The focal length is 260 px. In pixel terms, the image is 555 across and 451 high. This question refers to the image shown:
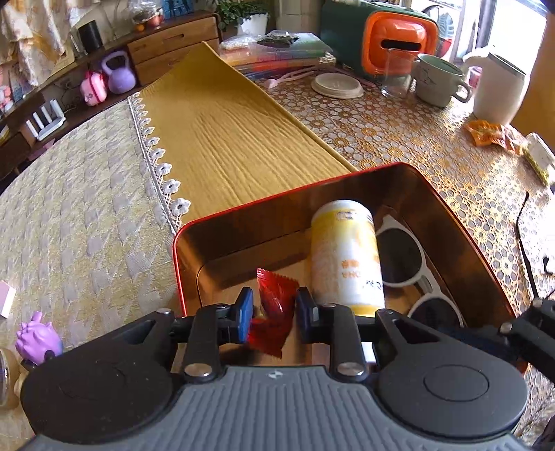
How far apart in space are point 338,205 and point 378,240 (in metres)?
0.047

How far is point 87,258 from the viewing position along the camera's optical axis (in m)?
0.215

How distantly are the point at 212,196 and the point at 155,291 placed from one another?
0.106 metres

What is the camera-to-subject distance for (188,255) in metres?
0.162

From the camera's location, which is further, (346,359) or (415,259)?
(415,259)

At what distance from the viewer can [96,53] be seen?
0.951 m

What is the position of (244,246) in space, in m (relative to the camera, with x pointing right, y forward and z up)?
(-0.023, 0.196, -0.012)

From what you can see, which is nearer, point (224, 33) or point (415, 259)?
point (415, 259)

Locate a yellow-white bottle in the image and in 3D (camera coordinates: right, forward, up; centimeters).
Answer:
(343,253), at (4.1, 15.0, -1.3)

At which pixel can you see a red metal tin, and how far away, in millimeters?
[264,205], 162 millimeters

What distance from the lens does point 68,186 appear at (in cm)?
28.2

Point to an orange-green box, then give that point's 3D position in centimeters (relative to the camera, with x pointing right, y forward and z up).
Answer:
[385, 35], at (17.6, 29.7, 31.1)

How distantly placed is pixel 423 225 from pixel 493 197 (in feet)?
0.544

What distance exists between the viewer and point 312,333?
0.316ft

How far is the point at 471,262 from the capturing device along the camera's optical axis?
0.459ft

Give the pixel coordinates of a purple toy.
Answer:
(38,338)

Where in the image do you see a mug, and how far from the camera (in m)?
(439,78), 0.294 m

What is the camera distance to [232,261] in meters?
0.198

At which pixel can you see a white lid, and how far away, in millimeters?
(338, 85), 358 millimeters

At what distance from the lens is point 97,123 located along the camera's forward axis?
0.371 meters

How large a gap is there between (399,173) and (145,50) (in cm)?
148.6

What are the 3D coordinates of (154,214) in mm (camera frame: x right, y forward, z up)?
(-121, 240, 17)

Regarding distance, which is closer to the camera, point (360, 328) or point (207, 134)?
point (360, 328)
